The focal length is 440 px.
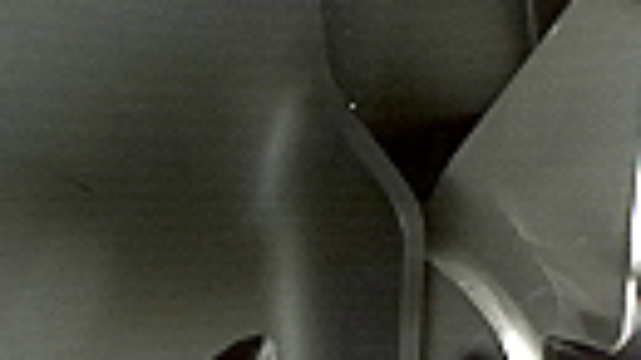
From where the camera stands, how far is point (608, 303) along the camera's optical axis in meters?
0.126

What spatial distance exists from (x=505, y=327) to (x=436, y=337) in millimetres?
30

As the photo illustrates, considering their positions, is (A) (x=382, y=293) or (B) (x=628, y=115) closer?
(B) (x=628, y=115)

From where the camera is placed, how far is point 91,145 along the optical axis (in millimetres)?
134

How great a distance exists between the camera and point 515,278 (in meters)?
0.146

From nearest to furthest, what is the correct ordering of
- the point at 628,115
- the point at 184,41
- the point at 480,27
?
the point at 628,115 < the point at 184,41 < the point at 480,27

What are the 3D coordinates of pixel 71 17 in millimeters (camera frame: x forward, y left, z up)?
(128, 71, 47)

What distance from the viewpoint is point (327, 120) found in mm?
164

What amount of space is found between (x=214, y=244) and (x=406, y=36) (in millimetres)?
150

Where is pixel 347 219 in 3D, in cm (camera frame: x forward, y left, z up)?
(16.0, -1.0, -1.4)

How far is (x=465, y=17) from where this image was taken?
0.841 ft

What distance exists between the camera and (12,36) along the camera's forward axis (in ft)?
0.396

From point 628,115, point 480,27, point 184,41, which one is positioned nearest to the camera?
point 628,115

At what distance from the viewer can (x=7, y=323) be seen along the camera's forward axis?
0.128m

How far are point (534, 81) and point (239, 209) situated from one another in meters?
0.107

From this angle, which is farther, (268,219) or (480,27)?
(480,27)

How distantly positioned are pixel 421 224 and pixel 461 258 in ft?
0.071

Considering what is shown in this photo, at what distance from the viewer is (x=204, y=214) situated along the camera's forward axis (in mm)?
155

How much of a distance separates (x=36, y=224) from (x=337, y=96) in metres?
0.109

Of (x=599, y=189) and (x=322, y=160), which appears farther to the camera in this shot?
(x=322, y=160)

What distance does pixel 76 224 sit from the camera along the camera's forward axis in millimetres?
134

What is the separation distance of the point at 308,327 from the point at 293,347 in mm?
11

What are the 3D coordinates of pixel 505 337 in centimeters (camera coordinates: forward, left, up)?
(14.4, -6.1, -5.2)
